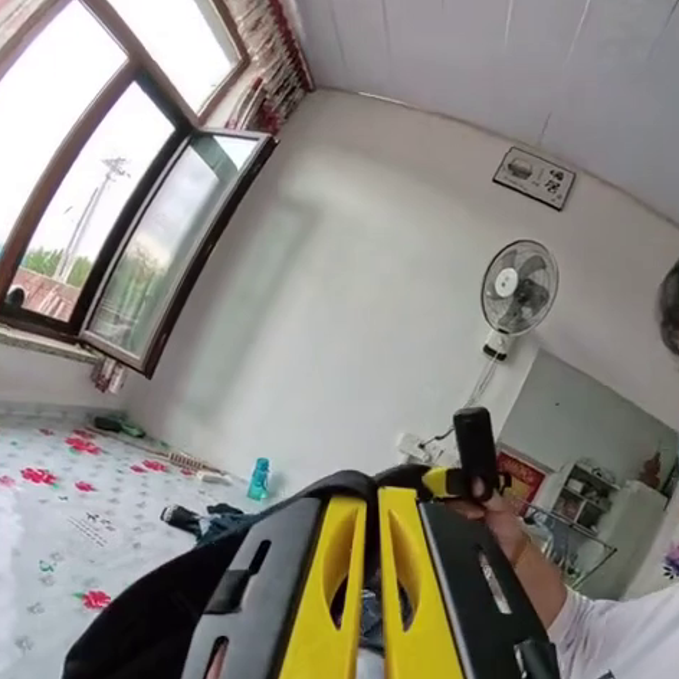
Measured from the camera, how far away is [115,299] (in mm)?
2355

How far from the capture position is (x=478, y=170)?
2.46 meters

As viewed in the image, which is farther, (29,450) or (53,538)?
(29,450)

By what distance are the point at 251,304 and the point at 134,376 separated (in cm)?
89.8

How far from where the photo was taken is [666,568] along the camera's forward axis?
1.90m

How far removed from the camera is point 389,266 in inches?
93.84

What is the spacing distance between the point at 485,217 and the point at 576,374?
3.484ft

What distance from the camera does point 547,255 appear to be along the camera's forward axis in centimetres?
176.6

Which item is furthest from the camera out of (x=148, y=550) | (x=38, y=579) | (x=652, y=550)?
(x=652, y=550)

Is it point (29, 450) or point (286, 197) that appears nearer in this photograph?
point (29, 450)

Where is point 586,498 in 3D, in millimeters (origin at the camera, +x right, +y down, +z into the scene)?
(1523, 877, 2049)

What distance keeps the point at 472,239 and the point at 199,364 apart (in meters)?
1.78

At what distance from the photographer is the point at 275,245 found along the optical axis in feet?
8.38

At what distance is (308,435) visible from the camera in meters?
2.25

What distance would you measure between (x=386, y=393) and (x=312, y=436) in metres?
0.48

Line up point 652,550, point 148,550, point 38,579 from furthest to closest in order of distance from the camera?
1. point 652,550
2. point 148,550
3. point 38,579

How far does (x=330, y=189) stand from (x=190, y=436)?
175.3cm

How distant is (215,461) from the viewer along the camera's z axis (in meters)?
2.34

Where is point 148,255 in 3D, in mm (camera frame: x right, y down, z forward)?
(-1160, -580, 2438)

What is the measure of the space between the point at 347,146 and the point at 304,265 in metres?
0.90

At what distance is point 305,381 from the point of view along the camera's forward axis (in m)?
2.32

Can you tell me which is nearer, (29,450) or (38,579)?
(38,579)

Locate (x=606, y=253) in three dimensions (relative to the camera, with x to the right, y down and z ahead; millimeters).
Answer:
(1581, -643, 2213)
